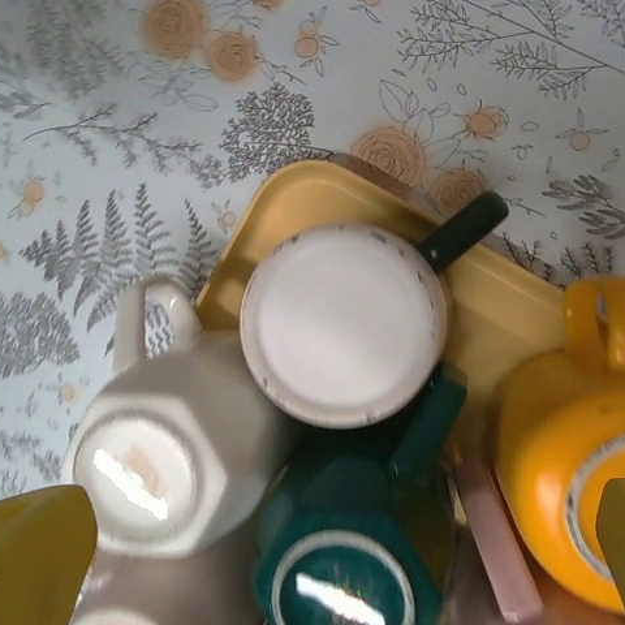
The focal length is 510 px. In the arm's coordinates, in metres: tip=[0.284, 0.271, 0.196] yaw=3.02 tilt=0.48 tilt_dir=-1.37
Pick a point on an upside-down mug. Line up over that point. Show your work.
Upside-down mug: pixel (341, 323)
Going straight down, the gripper lands at: (381, 422)
Gap right in the picture ~ -0.012 m
Gap up in the picture ~ 0.033 m
Picture right, in the arm's axes = (cos(yaw), sin(yaw)) = (cos(3.02), sin(3.02)) = (-0.993, 0.121)
Picture up, in the arm's axes = (-sin(yaw), cos(yaw)) = (-0.121, -0.993)
Move = gap right * picture right + gap up * picture up = -0.012 * (-0.993, 0.121) + 0.033 * (-0.121, -0.993) = (0.008, -0.034) m
Goal = tip + move = (0.284, 0.271) + (0.008, -0.034) = (0.292, 0.237) m
Length of the move = sqrt(0.008**2 + (-0.034)**2) = 0.035 m
Lined up already (within 0.02 m)? 0.035 >= 0.02, so no
